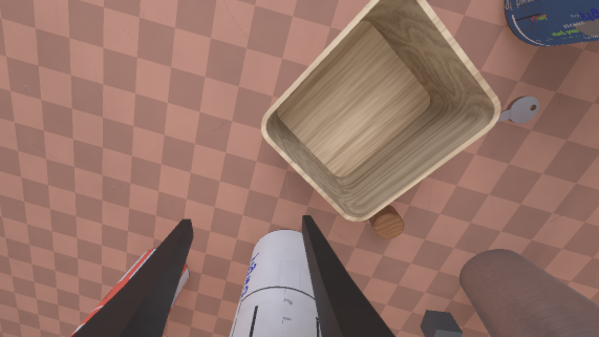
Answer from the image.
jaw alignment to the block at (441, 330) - 169 mm right, then 150 mm down
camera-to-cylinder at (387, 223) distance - 214 mm
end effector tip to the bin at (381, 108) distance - 138 mm
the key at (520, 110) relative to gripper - 189 mm right, then 40 mm up, then 78 mm forward
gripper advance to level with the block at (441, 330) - 48 mm
